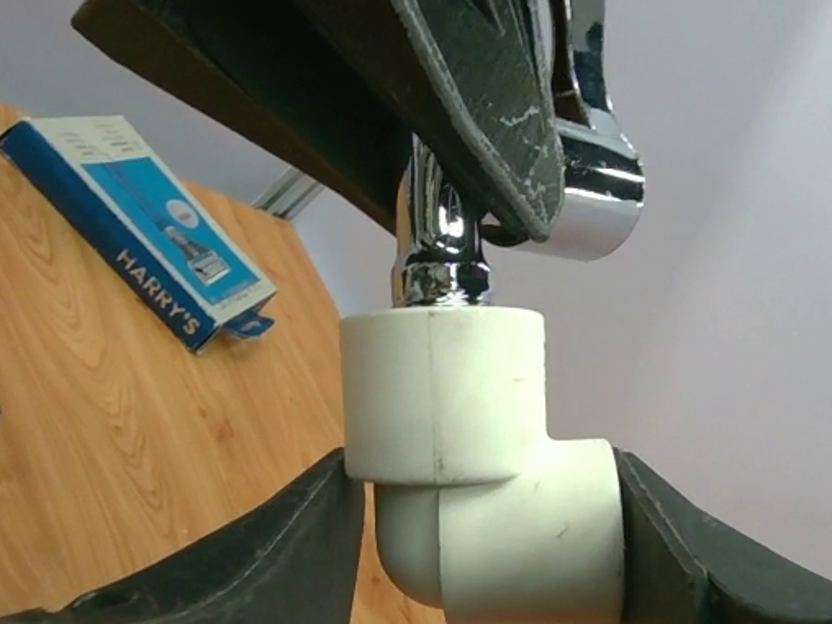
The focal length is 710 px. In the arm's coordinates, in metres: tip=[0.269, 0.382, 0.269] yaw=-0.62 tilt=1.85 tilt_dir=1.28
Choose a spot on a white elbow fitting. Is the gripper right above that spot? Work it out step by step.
White elbow fitting: pixel (498, 498)
Spot straight below the gripper: below the picture
Gap right in the picture ≈ -0.003 m
Gap up in the picture ≈ -0.028 m, after correcting for the viewing angle (in raw pixels, the point is above the landing spot)
Picture right, in the arm's axes = (cos(yaw), sin(yaw)) = (cos(-0.62), sin(-0.62)) = (0.814, -0.581)
Picture up, in the arm's axes = (-sin(yaw), cos(yaw)) = (0.581, 0.814)
Move = gap right × picture right + gap up × picture up = -0.003 × (0.814, -0.581) + (-0.028) × (0.581, 0.814) = (-0.019, -0.021) m
Goal = tip + move = (0.269, 0.382) + (-0.019, -0.021) = (0.250, 0.361) m
Length of the move = √((-0.019)² + (-0.021)²) = 0.028 m
Lined up (within 0.02 m)? 0.028 ≥ 0.02, so no
